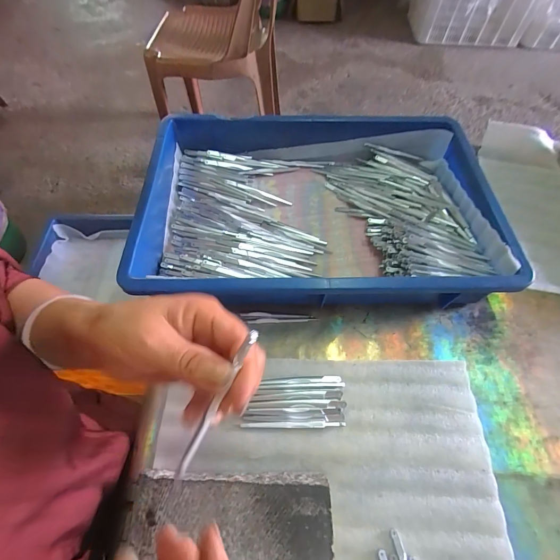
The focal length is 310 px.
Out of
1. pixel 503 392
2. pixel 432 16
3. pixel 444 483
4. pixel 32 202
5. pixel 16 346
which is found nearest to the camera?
pixel 16 346

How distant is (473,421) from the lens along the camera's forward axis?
0.319 m

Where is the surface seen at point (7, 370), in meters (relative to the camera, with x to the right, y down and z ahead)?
(-0.186, 0.062, 0.213)

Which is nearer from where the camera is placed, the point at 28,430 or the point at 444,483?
the point at 28,430

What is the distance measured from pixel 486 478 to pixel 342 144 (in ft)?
1.466

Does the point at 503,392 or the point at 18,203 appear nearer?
the point at 503,392

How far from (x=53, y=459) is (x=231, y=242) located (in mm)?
272

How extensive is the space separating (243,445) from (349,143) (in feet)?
1.417

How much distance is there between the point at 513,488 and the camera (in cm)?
29.3

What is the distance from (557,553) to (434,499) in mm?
107

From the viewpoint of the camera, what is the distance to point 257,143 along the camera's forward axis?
478 mm

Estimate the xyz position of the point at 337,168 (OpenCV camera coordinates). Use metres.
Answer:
(0.090, -0.176, 0.495)

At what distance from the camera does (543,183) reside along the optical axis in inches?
19.78

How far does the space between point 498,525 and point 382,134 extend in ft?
1.557

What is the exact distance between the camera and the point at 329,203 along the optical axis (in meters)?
0.464

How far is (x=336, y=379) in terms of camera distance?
13.27 inches

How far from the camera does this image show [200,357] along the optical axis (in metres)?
0.184

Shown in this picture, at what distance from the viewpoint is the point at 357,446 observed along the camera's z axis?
305mm

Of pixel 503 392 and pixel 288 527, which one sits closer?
pixel 288 527

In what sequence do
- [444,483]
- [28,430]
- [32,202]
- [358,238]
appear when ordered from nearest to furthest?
[28,430]
[444,483]
[358,238]
[32,202]

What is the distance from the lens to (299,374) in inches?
13.46

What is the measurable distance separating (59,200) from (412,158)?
129.0 cm

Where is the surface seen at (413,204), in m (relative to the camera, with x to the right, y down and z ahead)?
(0.184, -0.104, 0.430)
